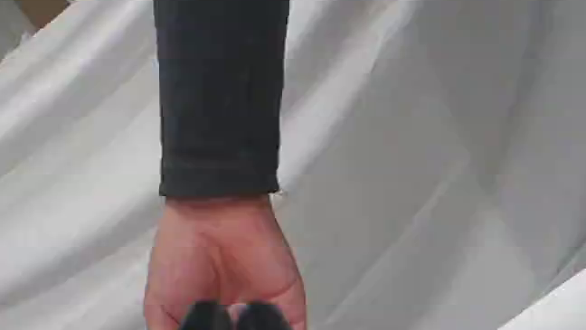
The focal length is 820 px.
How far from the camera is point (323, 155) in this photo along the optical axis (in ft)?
3.81

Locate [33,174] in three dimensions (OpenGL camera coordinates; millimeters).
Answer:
(-368, -13, -1143)

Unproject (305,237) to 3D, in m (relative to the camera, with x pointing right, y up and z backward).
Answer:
(0.017, -0.105, -1.191)

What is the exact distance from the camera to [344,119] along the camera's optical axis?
45.60 inches

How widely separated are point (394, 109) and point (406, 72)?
55 millimetres

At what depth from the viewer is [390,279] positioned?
4.143 ft

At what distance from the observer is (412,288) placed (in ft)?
4.20

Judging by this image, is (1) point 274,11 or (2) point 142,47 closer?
(1) point 274,11

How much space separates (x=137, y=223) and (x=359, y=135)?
0.34 m

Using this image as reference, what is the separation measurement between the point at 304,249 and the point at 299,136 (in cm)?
16.9

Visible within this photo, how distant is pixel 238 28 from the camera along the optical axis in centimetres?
40.2

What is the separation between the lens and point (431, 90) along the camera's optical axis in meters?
1.20

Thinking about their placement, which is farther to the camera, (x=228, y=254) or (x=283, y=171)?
(x=283, y=171)

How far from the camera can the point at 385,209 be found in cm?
123.2

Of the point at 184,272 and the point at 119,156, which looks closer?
the point at 184,272

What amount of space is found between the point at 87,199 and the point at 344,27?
429 mm

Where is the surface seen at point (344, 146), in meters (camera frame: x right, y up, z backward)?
(0.072, 0.026, -1.172)

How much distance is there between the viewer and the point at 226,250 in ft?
1.33

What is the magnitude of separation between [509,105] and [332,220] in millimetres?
324

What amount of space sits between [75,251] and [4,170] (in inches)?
6.18

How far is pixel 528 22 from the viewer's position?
1.24 meters
